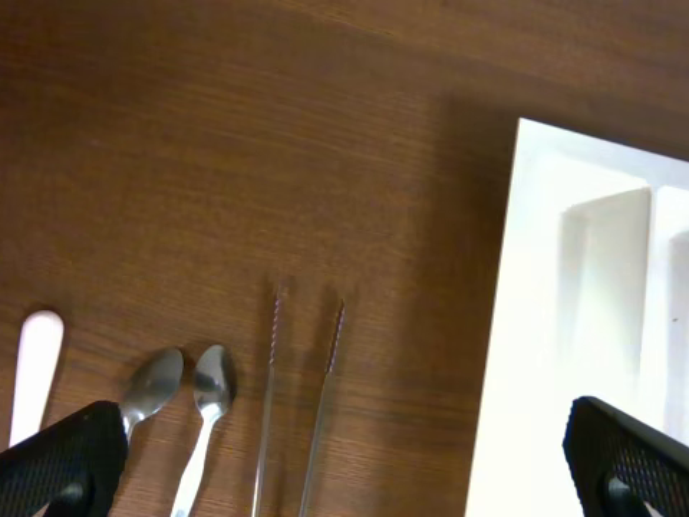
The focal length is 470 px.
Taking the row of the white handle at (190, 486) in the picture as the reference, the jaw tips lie above it.
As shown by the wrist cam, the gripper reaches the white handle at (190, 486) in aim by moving down.
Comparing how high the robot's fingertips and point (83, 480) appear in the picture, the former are higher.
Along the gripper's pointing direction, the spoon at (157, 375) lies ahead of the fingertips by 14.2 cm.
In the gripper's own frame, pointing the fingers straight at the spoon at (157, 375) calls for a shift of 11.1 cm to the left and 10.8 cm down.
